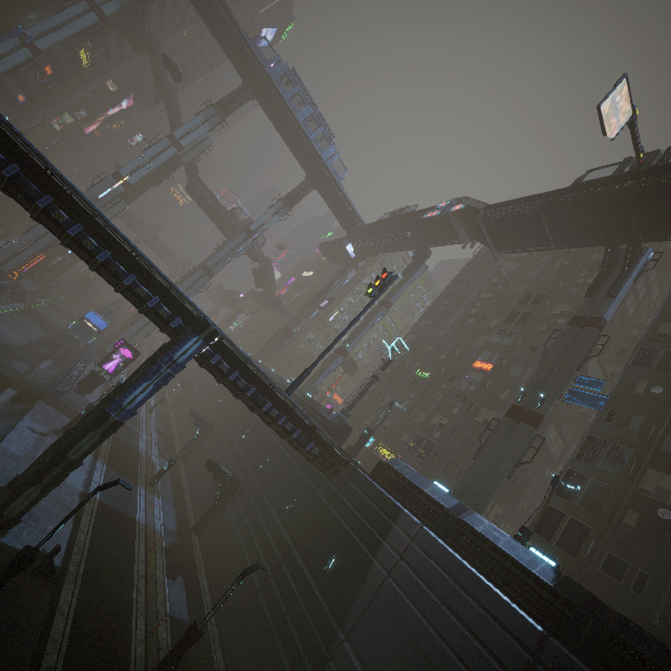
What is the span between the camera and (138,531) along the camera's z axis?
21156 millimetres

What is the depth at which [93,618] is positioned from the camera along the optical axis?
14.0m

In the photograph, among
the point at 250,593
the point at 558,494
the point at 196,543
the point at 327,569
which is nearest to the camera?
the point at 327,569

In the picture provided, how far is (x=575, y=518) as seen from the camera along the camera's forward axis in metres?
21.2

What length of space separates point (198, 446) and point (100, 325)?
19211mm

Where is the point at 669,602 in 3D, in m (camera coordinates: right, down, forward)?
(17.51, 13.99, 17.59)

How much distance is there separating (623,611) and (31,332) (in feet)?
182

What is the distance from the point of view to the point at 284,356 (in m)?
71.0

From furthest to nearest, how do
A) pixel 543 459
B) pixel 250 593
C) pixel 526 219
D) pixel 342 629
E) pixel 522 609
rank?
pixel 543 459 → pixel 526 219 → pixel 250 593 → pixel 342 629 → pixel 522 609

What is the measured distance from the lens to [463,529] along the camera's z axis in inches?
624

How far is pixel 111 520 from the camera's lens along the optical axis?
786 inches

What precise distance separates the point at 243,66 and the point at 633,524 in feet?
207

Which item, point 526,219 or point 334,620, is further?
point 526,219

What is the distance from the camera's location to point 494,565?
14125 mm

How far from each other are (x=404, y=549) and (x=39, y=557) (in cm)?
1593

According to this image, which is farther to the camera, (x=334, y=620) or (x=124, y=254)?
(x=334, y=620)

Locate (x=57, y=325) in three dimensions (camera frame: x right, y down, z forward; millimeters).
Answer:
(-38866, -1391, 46844)

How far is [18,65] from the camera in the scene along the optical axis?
38406mm

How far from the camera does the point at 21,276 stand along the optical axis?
45.4 m

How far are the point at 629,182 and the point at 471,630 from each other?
94.9 ft

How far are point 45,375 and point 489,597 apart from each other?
125 feet

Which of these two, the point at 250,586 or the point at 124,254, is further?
the point at 250,586

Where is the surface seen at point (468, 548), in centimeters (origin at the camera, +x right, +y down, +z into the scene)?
(605, 973, 1530)
